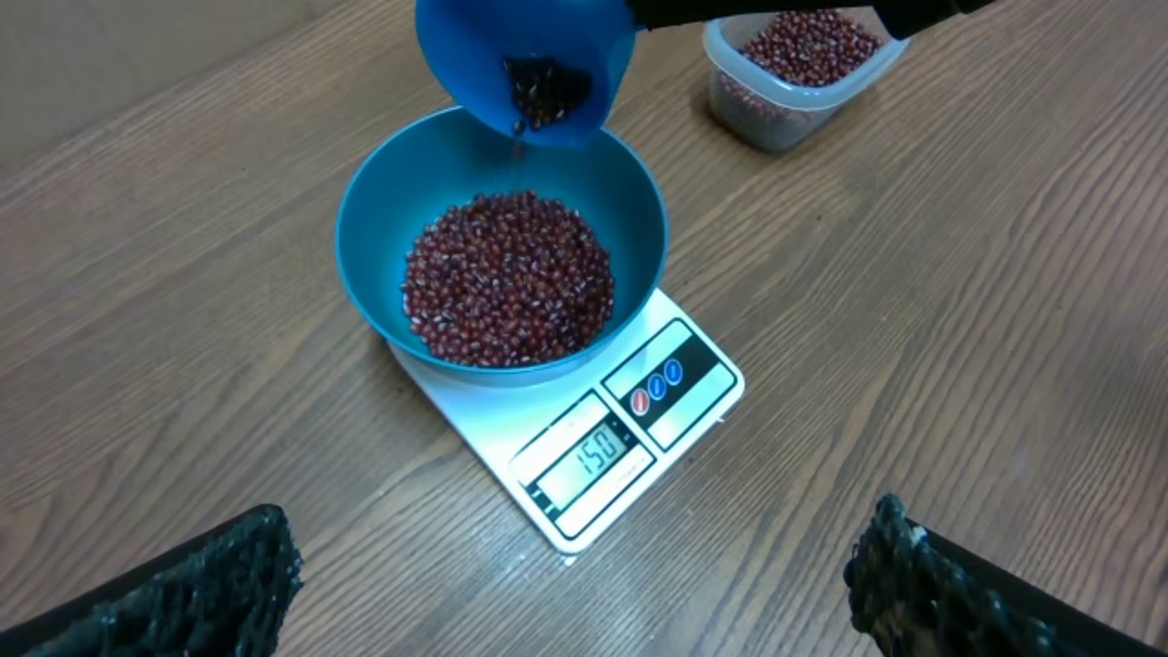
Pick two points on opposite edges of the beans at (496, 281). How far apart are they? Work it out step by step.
Physical size ≈ 12.1 cm
Endpoints: (404, 292), (610, 268)
Size in pixels = √((610 - 404)² + (292 - 268)²) = 207 px
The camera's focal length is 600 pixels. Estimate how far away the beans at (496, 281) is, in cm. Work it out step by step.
Distance from the camera = focal length × physical size / size in pixels = 600 × 12.1 / 207 = 35.1 cm
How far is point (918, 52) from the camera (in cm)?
53.7
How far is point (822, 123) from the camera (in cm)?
44.8
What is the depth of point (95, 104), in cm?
44.2
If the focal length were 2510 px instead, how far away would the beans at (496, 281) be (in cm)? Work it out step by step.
Distance from the camera = focal length × physical size / size in pixels = 2510 × 12.1 / 207 = 146.7 cm
